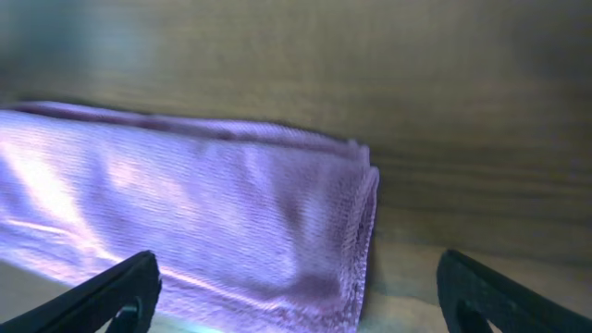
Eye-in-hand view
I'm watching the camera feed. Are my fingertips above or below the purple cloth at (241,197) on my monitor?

The fingertips appear below the purple cloth at (241,197) in the frame.

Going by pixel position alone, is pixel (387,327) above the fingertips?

No.

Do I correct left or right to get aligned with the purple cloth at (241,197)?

Left, that's it.

